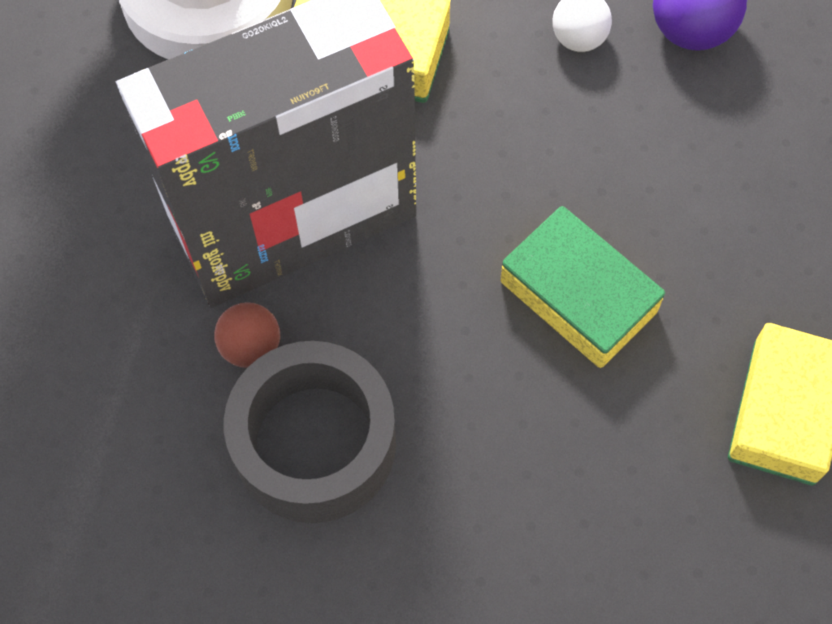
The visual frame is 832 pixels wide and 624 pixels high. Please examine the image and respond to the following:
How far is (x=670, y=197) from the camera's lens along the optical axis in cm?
92.8

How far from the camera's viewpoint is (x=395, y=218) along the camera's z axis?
90.9cm

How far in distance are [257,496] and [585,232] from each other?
277 millimetres

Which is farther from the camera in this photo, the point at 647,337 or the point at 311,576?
the point at 647,337

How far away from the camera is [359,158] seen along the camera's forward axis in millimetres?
814

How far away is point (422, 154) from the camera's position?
37.12 inches

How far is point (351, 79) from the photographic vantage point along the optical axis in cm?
74.0

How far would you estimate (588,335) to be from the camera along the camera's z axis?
0.852 m

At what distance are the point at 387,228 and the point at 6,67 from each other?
314mm

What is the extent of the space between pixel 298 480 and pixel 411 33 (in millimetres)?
339

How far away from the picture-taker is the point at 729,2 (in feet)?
3.029

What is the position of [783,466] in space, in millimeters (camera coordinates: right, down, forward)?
(232, 98, 829)

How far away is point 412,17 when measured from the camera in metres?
0.944

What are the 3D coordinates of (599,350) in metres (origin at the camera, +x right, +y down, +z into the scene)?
(0.119, 0.025, 0.856)

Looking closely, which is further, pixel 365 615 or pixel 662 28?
pixel 662 28

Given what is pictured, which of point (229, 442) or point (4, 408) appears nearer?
point (229, 442)

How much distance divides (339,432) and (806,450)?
29.6cm
